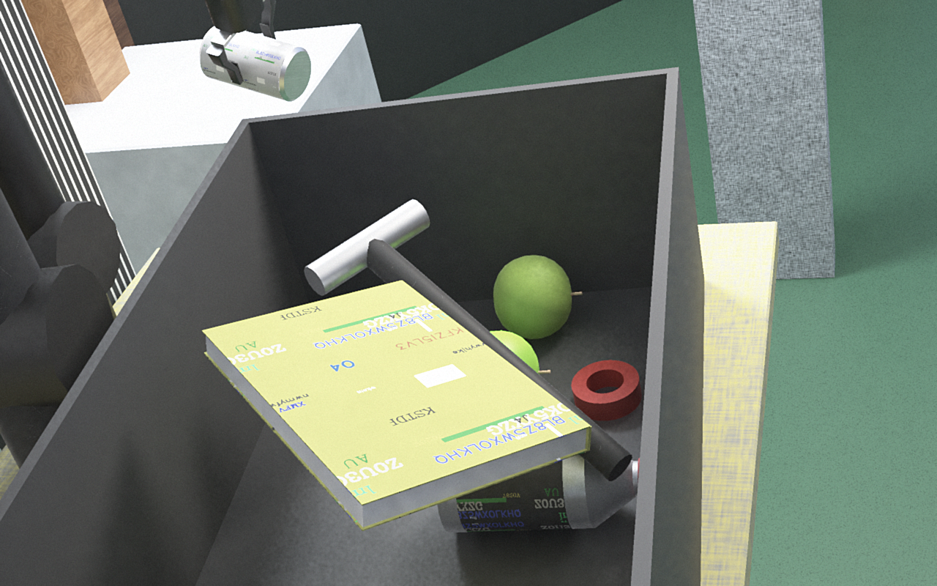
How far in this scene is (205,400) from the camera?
1037 mm

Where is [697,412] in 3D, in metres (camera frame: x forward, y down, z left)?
(0.994, 0.093, -0.179)

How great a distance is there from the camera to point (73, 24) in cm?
210.6

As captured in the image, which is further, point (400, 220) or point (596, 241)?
point (596, 241)

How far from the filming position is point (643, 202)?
114.9 cm

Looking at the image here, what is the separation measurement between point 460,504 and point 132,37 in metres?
2.543

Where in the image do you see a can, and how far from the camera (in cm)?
[261,64], 148.2 cm

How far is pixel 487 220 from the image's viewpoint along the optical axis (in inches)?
46.72

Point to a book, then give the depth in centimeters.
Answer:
(392, 401), 83.7 centimeters

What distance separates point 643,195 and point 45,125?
0.654 metres

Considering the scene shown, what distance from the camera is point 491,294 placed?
4.054 feet

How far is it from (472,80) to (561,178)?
103.09 inches

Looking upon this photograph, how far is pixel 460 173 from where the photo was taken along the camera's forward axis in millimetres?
1161

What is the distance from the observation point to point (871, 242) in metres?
2.645

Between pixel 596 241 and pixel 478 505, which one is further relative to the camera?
pixel 596 241

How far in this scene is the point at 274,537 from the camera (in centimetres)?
102.3

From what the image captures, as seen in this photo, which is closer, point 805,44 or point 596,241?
point 596,241

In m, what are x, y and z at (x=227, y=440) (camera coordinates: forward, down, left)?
(1.071, 0.124, 0.203)

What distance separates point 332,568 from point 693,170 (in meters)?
2.209
